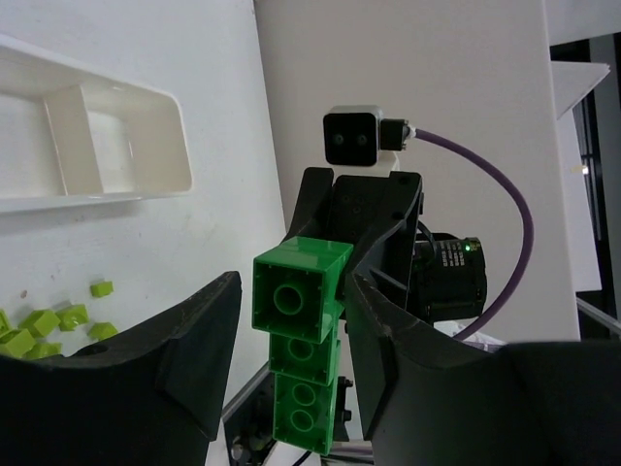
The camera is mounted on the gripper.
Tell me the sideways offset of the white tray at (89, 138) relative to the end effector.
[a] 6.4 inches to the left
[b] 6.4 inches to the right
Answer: [a]
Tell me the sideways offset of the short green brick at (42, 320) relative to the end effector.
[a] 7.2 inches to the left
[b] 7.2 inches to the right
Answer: [a]
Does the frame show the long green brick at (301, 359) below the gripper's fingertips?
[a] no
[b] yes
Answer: [b]
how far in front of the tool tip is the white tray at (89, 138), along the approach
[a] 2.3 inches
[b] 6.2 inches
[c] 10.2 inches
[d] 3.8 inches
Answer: [b]
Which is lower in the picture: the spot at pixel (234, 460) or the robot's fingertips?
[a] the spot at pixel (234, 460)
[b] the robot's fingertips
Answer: [a]
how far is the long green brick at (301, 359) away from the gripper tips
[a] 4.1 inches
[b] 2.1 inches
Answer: [b]
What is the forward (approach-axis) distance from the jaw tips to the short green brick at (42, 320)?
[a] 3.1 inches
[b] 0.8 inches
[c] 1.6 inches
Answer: [c]
